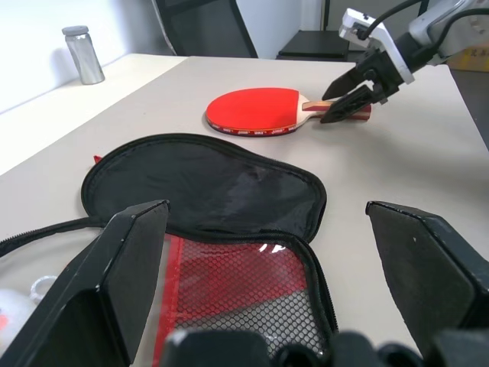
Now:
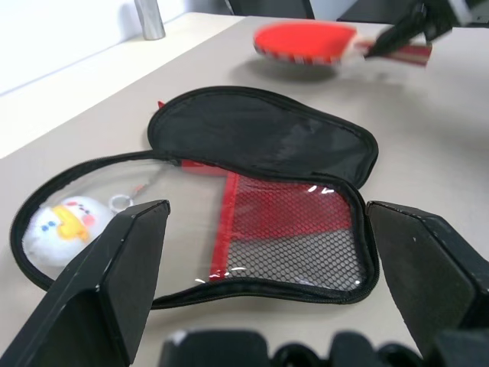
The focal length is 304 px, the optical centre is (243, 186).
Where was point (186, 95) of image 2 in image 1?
[126, 146]
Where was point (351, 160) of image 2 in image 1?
[300, 210]
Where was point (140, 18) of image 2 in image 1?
[75, 63]
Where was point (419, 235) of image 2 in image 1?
on the gripper
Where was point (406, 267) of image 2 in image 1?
on the gripper
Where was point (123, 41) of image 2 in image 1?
[58, 87]
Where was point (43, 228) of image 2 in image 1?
out of view
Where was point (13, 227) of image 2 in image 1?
out of view
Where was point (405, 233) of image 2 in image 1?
on the gripper
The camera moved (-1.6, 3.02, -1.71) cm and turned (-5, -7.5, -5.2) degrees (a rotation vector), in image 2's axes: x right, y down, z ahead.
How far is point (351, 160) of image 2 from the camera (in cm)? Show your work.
Same point in image 1: (300, 210)
Lens distortion: small
Corrected for the turn = (300, 210) rotated by (5, 7.5, 5.2) degrees = (341, 191)
Shift in y = 191 − 160 = 31 px
Pixels from centre = 191 − 186 = 5 px
Depth = (focal length × move down − pixels from centre × move ahead) / shift = (304 × 3.02 − 5 × (-1.71)) / 31 = (918.08 − (-8.55)) / 31 = 926.63 / 31 = 29.9 cm
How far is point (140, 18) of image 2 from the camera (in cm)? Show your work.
Same point in image 1: (75, 63)
Lens distortion: small
Corrected for the turn = (75, 63) rotated by (5, 7.5, 5.2) degrees = (131, 26)
Shift in x = 131 − 140 = -9 px, too small to triangulate
Depth by eye ≈ 71.6 cm
